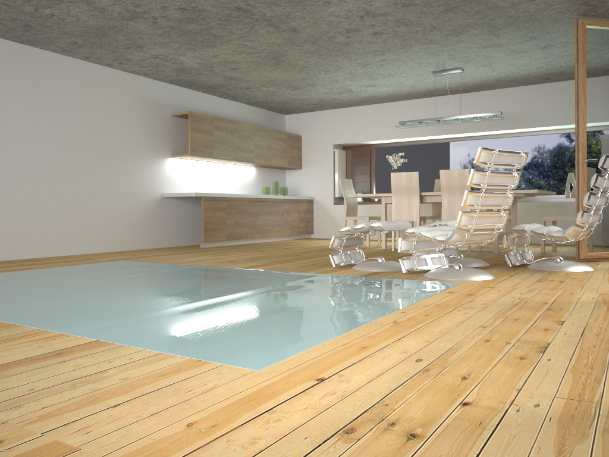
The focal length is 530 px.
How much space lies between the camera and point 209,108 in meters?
8.65

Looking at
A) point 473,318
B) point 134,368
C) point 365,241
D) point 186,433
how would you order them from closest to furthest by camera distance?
point 186,433 < point 134,368 < point 473,318 < point 365,241

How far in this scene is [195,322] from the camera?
2.50m

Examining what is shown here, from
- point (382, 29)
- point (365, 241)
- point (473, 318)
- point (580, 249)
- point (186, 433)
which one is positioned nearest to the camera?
point (186, 433)

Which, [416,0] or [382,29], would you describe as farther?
[382,29]

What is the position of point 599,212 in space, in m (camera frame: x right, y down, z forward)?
(2.57, 0.00, 4.60)

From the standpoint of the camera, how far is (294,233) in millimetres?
9655

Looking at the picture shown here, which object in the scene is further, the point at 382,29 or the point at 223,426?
the point at 382,29

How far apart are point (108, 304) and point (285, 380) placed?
172 centimetres

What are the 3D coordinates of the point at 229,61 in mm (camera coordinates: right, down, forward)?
(-965, -1936, 6760)

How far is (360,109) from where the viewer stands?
9692mm

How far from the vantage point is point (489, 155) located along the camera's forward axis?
3.72 m

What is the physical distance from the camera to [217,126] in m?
8.25

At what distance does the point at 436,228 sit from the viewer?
4.38 meters

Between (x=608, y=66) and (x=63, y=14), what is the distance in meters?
5.42

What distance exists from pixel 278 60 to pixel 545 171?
15.4ft

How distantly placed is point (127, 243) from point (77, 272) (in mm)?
2623

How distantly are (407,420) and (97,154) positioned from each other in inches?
251

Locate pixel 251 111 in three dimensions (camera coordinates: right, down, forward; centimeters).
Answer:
(-96, -184, 962)

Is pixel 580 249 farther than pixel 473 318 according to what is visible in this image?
Yes

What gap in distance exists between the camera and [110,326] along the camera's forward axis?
2436 mm

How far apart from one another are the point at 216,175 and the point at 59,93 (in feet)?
9.68

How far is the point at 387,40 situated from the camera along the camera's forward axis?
5952 millimetres
